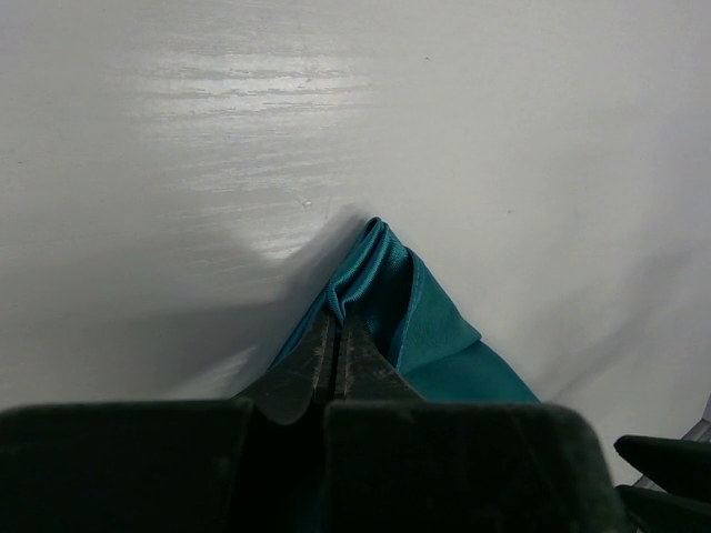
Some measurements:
Do I correct left or right to get aligned with the narrow teal-green cloth case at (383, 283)?
right
Robot, how far forward along the gripper's pointing direction is the narrow teal-green cloth case from your fingertips? Roughly is fine.
2 cm
